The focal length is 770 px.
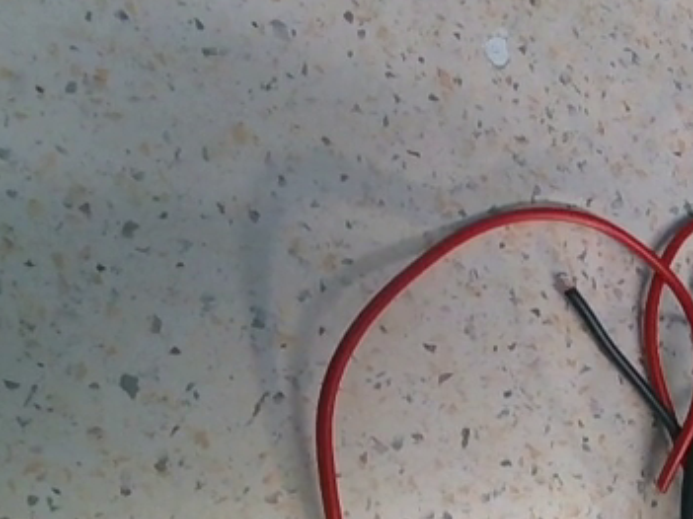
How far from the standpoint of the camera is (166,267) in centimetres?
15.0

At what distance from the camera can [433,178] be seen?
0.579ft

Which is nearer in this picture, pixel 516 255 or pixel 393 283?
pixel 393 283

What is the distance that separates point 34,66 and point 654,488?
0.561 ft

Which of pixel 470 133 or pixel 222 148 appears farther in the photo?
pixel 470 133

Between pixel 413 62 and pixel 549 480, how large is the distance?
10.3 centimetres

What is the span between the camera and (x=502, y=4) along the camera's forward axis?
19.3 cm

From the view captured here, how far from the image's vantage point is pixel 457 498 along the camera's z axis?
0.167m

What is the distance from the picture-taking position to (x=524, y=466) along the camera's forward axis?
0.574 feet

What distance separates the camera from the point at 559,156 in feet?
0.633

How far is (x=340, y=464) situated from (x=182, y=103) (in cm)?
7.9

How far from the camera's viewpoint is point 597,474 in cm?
18.3

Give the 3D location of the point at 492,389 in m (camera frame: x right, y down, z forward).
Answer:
(0.034, 0.030, 0.174)

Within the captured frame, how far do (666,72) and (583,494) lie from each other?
12.1 centimetres

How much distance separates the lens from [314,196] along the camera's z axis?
0.538 feet

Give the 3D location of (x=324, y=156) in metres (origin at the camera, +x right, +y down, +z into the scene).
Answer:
(-0.004, -0.022, 0.166)

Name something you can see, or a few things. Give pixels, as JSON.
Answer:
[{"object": "red cable", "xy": [320, 448]}]
